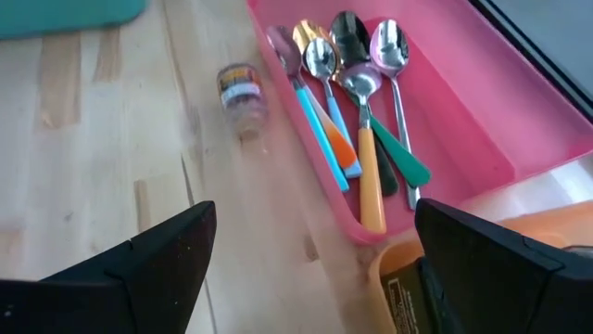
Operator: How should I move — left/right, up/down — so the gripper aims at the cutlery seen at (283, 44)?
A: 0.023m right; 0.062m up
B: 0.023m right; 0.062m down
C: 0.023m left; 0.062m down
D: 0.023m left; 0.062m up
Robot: D
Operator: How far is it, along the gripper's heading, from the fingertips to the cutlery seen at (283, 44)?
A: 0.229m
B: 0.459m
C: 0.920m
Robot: A
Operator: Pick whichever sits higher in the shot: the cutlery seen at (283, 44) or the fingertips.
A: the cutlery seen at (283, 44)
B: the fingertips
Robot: A
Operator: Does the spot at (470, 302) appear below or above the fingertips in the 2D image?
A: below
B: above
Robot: A
